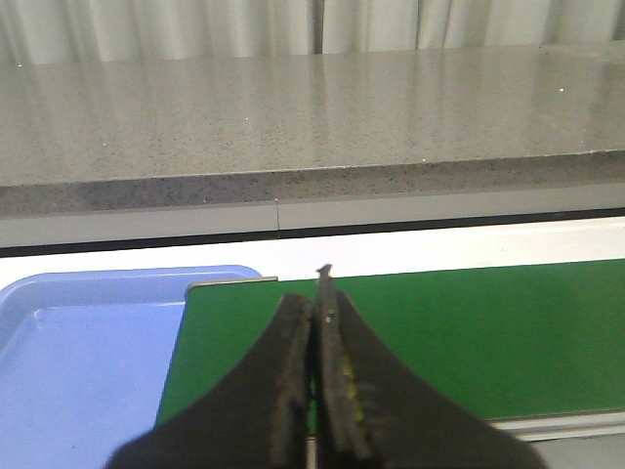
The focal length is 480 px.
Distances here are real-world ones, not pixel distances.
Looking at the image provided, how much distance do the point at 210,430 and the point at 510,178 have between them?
572 millimetres

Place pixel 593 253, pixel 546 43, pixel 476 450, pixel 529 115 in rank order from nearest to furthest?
1. pixel 476 450
2. pixel 593 253
3. pixel 529 115
4. pixel 546 43

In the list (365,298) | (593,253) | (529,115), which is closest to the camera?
(365,298)

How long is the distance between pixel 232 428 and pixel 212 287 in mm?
358

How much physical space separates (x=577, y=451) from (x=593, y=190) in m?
0.36

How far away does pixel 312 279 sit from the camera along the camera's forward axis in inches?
16.60

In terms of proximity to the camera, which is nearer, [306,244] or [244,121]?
[306,244]

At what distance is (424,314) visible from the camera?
1.230ft

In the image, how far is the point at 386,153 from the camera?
1.930ft

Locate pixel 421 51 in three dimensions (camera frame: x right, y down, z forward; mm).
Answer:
(242, -362, 1079)

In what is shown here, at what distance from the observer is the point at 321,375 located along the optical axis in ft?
0.28

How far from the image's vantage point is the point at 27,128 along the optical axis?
70.1 centimetres

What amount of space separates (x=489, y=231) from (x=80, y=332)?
1.558 feet

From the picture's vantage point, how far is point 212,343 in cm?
35.7

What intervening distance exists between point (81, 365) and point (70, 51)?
886 millimetres

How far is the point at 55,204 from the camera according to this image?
0.55 m

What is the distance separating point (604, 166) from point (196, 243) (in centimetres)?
50.1

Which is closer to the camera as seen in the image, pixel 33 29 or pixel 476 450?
pixel 476 450

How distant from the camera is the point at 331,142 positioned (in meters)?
0.63

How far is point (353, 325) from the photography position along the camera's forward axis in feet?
0.31

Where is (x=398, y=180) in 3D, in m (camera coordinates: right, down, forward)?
(0.101, -0.038, 0.567)

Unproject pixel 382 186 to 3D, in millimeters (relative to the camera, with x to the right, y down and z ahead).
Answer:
(82, -32, 570)

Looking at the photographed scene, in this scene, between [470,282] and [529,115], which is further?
[529,115]
